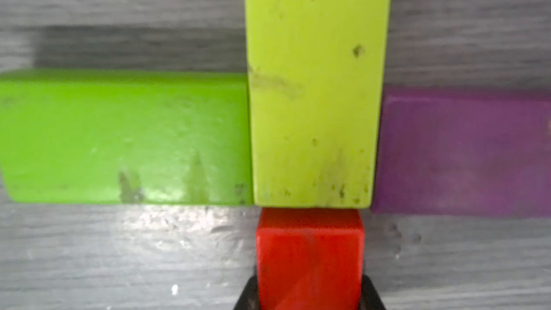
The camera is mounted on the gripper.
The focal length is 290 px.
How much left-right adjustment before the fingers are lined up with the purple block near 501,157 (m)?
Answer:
About 0.043 m to the right.
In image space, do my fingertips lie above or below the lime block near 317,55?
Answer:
The fingertips appear below the lime block near 317,55 in the image.
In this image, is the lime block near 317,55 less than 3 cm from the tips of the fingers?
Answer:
No.
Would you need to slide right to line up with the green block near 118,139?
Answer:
No.
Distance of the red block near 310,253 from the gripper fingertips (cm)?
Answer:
Around 3.1 cm to the red block near 310,253.
